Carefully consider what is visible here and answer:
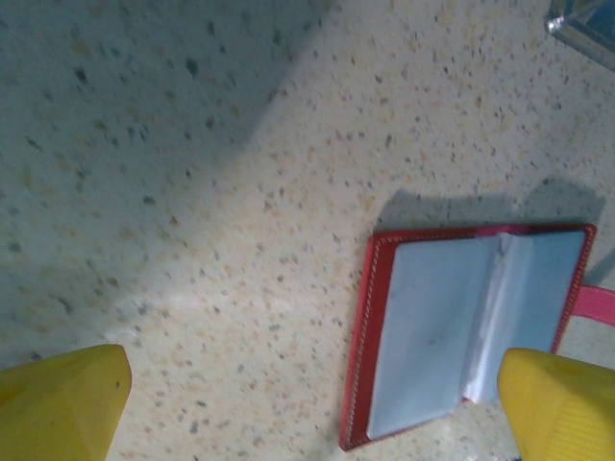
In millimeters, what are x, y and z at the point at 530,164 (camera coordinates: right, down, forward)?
(109, -32, 181)

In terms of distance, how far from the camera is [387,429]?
17.5 cm

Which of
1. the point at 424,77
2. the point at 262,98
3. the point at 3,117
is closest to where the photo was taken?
the point at 3,117

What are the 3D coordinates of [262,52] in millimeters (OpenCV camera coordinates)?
(-13, -53, 112)

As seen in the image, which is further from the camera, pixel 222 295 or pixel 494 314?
pixel 494 314

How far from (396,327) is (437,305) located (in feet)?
0.074

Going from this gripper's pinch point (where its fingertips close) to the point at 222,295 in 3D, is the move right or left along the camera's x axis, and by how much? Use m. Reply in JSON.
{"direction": "left", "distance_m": 0.030}

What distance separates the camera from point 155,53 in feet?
0.327

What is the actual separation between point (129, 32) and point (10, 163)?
4.5 cm

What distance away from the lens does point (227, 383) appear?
0.458 feet

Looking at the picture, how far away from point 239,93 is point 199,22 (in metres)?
0.021

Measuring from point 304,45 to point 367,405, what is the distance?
0.487 feet

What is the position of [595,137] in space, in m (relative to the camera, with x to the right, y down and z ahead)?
(0.153, -0.049, 0.197)

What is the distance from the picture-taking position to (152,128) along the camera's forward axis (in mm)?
105

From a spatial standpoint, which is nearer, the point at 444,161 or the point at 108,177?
the point at 108,177

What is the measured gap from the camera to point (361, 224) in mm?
146

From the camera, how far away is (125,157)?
104 millimetres

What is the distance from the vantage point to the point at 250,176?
0.397ft

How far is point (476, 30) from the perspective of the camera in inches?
5.65

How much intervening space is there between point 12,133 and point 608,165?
0.272 m

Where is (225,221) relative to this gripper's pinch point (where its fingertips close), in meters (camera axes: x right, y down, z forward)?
(-0.028, -0.037, 0.029)

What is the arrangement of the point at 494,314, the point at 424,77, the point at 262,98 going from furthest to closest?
the point at 494,314 → the point at 424,77 → the point at 262,98

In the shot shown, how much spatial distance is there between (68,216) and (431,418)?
184 millimetres

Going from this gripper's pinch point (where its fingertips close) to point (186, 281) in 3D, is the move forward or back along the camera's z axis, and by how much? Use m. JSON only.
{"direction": "forward", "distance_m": 0.029}

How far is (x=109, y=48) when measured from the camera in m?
0.095

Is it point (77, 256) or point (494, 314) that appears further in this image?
point (494, 314)

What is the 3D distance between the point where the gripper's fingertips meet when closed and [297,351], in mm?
59
